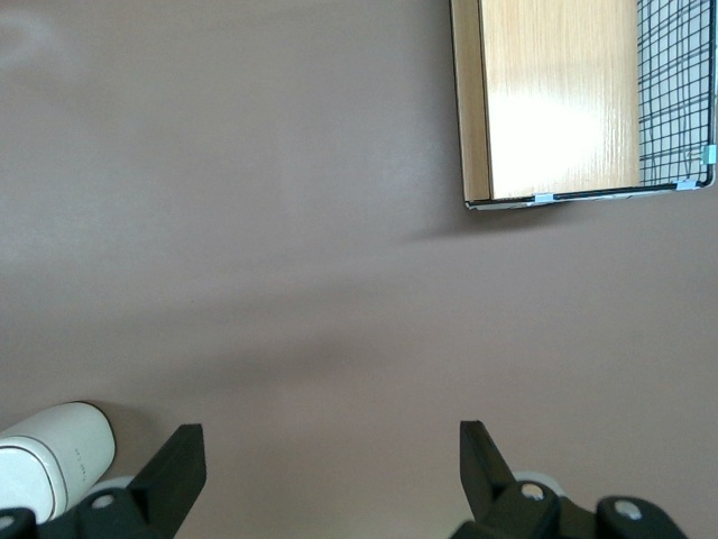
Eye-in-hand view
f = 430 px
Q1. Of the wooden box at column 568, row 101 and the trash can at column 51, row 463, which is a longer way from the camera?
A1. trash can

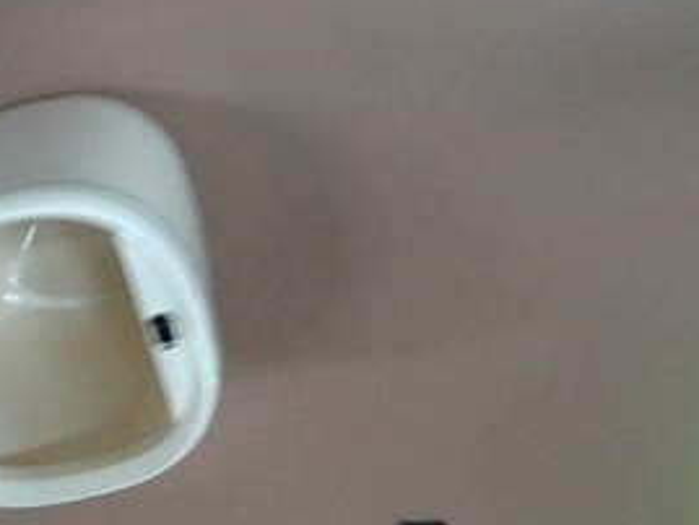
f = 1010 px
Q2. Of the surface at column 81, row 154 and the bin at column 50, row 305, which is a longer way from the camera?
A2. bin at column 50, row 305

